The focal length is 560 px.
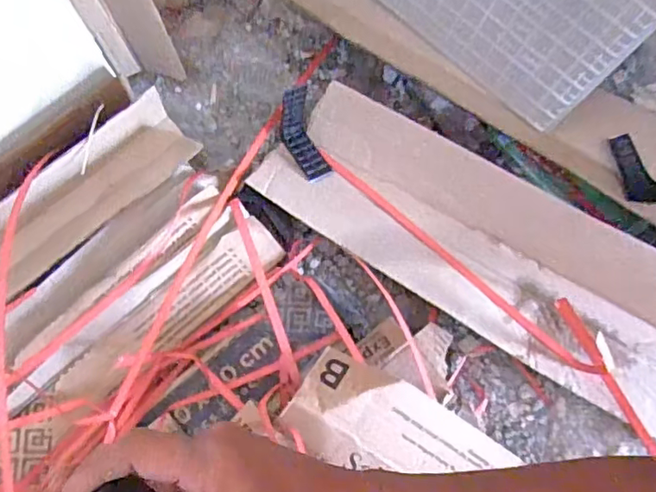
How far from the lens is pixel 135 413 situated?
20.83 inches

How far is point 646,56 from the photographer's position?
585 millimetres

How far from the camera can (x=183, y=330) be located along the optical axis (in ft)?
1.838

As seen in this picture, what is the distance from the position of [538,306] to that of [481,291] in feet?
0.184

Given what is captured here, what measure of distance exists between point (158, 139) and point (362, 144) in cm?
21.9

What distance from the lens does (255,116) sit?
2.105 ft

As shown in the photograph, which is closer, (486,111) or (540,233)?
(540,233)

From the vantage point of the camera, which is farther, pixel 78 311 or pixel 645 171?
pixel 645 171

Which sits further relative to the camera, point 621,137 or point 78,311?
point 621,137

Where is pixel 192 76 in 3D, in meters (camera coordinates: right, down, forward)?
(-0.156, -0.195, 0.642)

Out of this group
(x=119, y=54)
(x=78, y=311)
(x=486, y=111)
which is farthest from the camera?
(x=486, y=111)

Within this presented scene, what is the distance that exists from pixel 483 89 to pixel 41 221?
49.6cm

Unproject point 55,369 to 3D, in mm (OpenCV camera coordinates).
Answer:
(-256, 116, 514)

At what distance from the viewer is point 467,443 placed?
52.1 centimetres

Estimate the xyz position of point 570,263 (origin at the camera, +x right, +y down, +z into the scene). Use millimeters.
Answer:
(236, 17, 570)

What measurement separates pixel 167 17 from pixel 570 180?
0.492 meters

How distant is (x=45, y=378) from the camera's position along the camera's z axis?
50.9cm

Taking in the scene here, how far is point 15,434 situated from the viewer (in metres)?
0.506

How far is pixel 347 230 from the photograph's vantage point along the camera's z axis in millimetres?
580

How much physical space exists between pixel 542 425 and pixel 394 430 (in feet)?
0.532

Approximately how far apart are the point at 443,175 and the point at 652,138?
0.212 meters

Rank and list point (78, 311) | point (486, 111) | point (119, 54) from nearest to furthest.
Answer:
point (78, 311) < point (119, 54) < point (486, 111)

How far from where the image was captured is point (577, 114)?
2.065 feet
